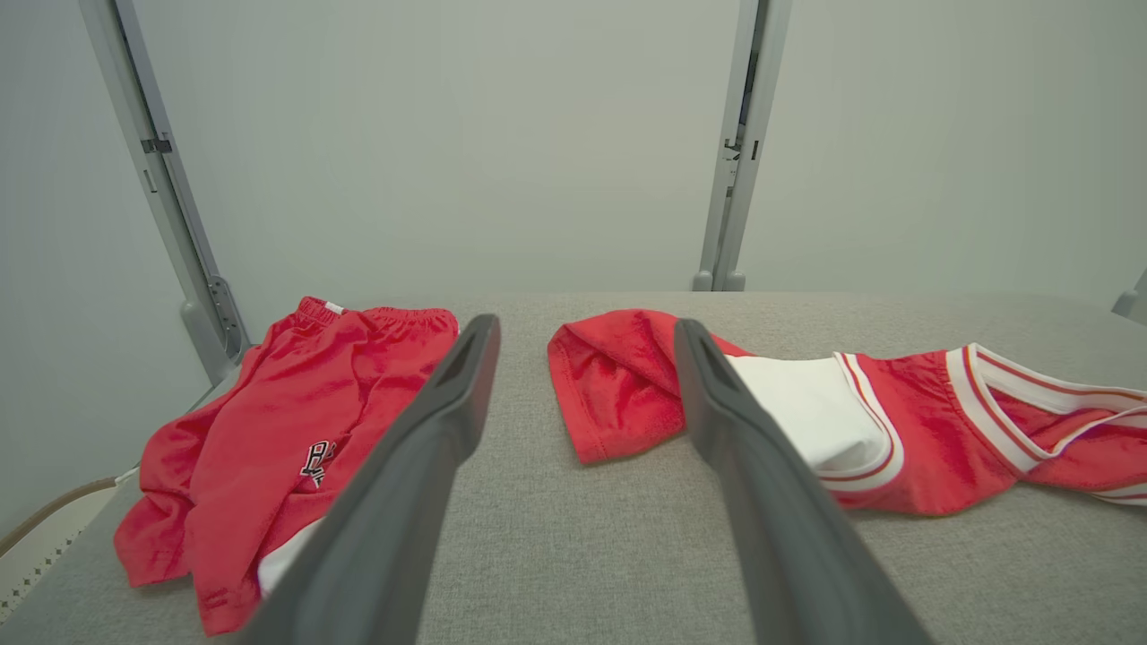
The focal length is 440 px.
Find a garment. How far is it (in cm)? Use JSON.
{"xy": [248, 467], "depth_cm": 23.9}
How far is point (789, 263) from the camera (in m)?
0.909
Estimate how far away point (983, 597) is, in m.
0.219
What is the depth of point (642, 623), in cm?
21.0
